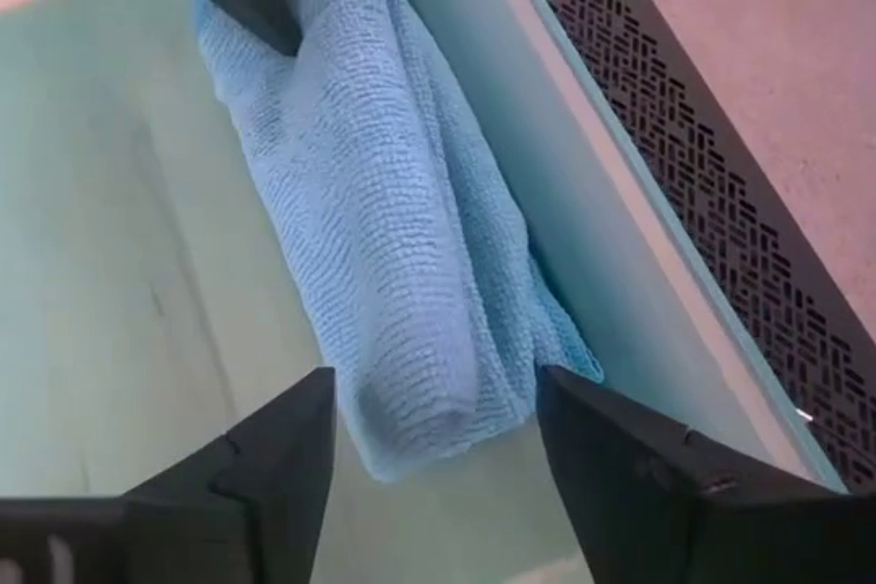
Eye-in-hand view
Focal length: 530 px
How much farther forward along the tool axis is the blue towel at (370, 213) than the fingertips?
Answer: approximately 1.1 in
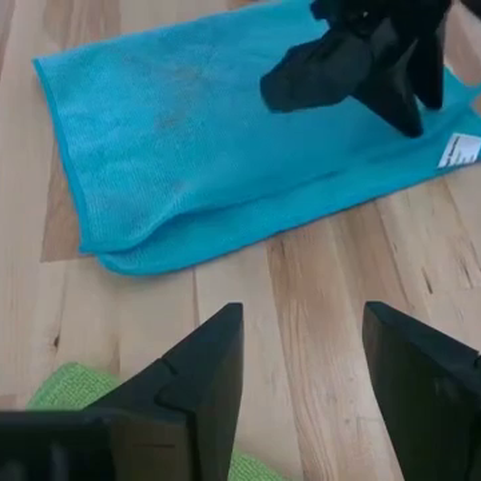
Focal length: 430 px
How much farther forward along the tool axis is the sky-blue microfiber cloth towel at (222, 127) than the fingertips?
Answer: approximately 8.5 in
